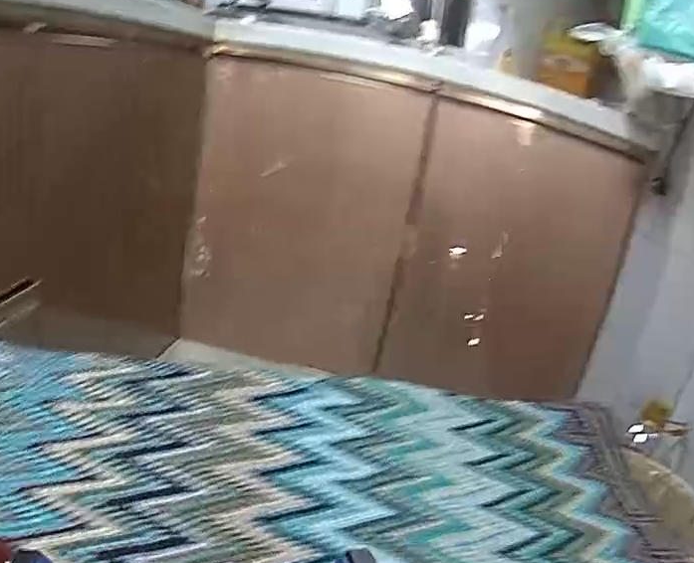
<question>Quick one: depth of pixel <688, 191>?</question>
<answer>0.970 metres</answer>
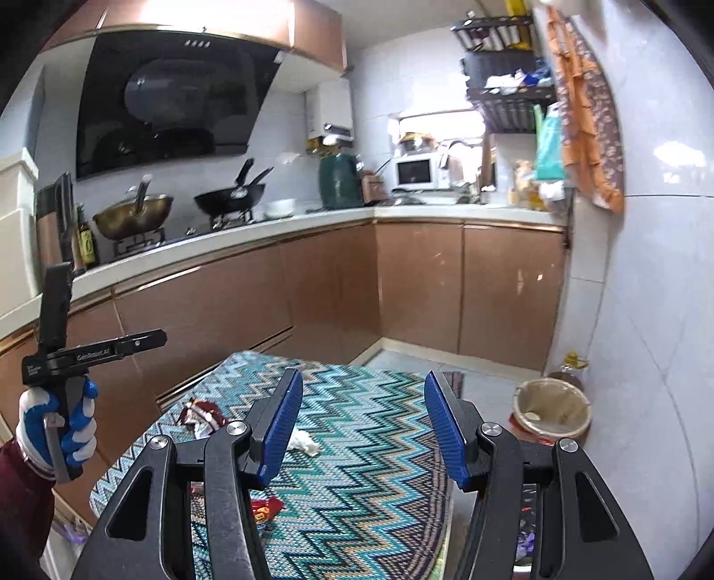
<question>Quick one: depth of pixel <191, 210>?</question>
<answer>1.075 metres</answer>
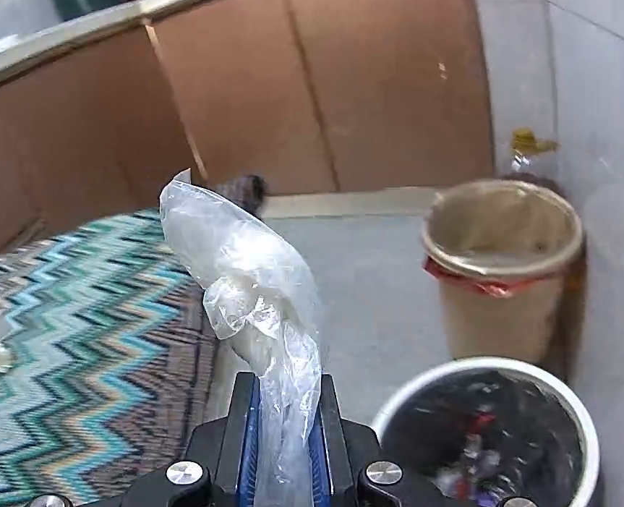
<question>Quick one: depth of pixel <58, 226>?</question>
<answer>0.917 metres</answer>
